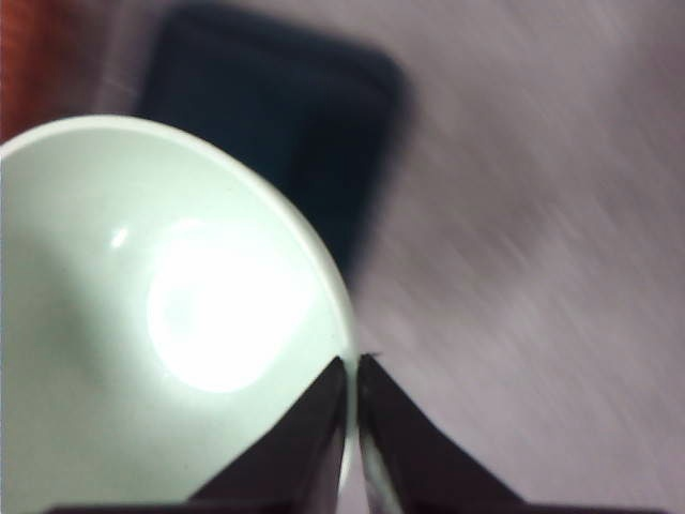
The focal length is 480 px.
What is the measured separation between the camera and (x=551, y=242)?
0.808 feet

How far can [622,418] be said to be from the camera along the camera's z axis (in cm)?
23.7

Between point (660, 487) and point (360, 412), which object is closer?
point (360, 412)

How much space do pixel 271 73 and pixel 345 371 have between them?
21.6cm

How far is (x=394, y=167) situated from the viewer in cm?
26.2

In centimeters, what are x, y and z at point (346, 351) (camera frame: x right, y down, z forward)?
(-0.1, 2.3, 11.4)

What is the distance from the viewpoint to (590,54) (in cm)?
24.5

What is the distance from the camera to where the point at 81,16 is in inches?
12.10

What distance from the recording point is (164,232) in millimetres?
163

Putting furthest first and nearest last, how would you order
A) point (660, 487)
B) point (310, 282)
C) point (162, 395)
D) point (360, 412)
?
point (660, 487)
point (162, 395)
point (310, 282)
point (360, 412)

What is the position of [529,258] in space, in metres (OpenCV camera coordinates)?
(0.091, 0.001, 0.248)

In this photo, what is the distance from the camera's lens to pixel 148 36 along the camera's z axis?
301 millimetres

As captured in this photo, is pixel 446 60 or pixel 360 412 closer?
pixel 360 412

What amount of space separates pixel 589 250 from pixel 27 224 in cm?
23.6

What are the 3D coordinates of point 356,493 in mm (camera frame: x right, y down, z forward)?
(3, 129, 265)

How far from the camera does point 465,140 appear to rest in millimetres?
257

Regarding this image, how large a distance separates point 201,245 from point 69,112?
8.54 inches

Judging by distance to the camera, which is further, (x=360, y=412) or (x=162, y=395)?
(x=162, y=395)

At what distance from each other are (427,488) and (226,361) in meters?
0.113

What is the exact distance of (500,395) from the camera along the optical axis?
25.0cm

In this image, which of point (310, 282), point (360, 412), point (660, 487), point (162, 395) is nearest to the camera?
point (360, 412)

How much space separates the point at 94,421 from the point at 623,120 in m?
0.264

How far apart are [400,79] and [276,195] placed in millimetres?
175
